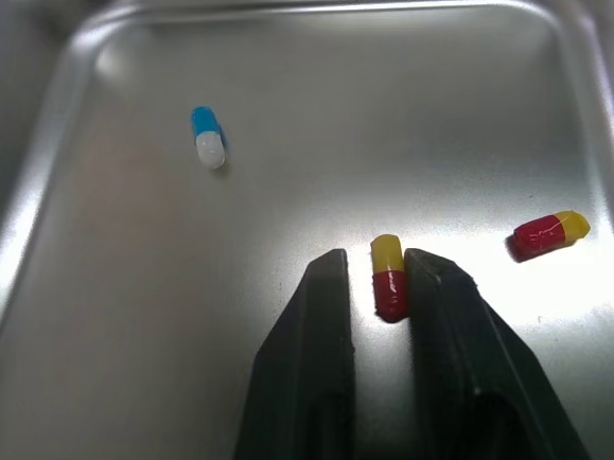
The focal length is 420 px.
Q1. Moving the small blue-white capsule seen at (208, 135) horizontally to reach the red-yellow capsule seen at (387, 254): right or left?
A1. Right

Q2. Image-space vertical direction needed to move the small blue-white capsule seen at (208, 135) onto the red-yellow capsule seen at (387, 254): up or down?
A2. Down

